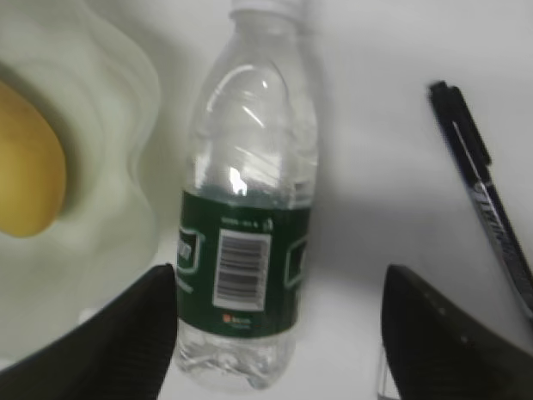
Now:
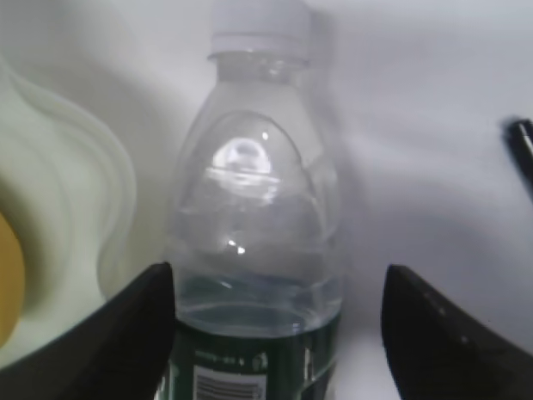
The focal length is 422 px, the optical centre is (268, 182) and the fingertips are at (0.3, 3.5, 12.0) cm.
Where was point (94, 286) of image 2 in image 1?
[124, 180]
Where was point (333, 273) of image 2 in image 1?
[307, 175]
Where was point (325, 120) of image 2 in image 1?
[310, 70]
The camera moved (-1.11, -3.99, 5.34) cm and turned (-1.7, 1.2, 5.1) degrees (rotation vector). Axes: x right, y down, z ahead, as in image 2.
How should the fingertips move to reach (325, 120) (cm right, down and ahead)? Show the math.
Match in image 1: (310, 70)
Lens distortion: small
Without the rotation = (310, 70) rotated by (1.7, -1.2, -5.1) degrees = (291, 54)
Disparity in y = 54 - 120 = -66 px
Pixels from centre = 54 - 182 = -128 px
Depth = (focal length × move down - pixels from centre × move ahead) / disparity = (422 × (-3.99) - (-128) × 5.34) / (-66) = (-1683.78 - (-683.52)) / (-66) = -1000.26 / (-66) = 15.2 cm
Right of the camera = (x - centre x) × depth / focal length = (325 - 268) × 15.2 / 422 = 2.1 cm
Down from the camera = (y - centre y) × depth / focal length = (120 - 182) × 15.2 / 422 = -2.2 cm
Offset = (right, down, depth) - fingertips = (2.1, -2.2, 15.2) - (0.3, 3.5, 12.0) = (1.8, -5.7, 3.2) cm
Would the fingertips close on that exact spot? no
